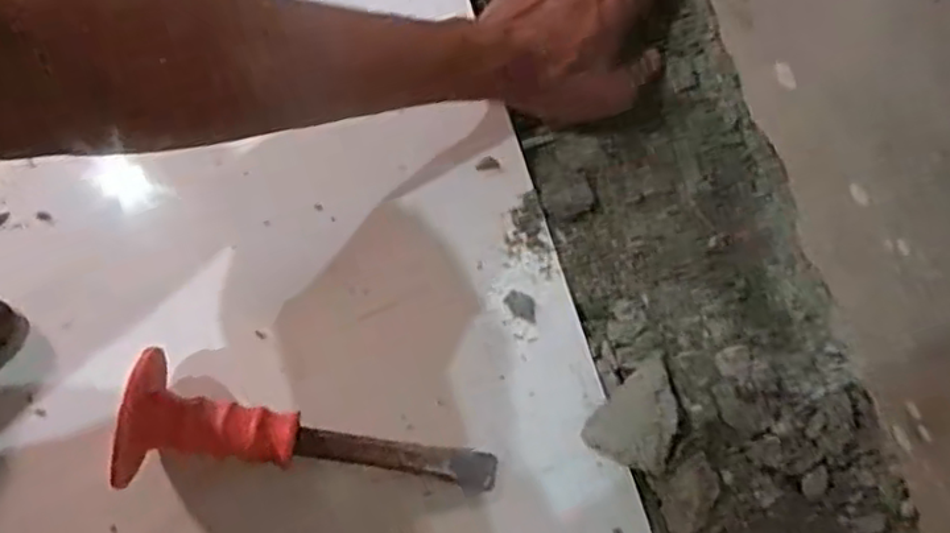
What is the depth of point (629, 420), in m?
0.425
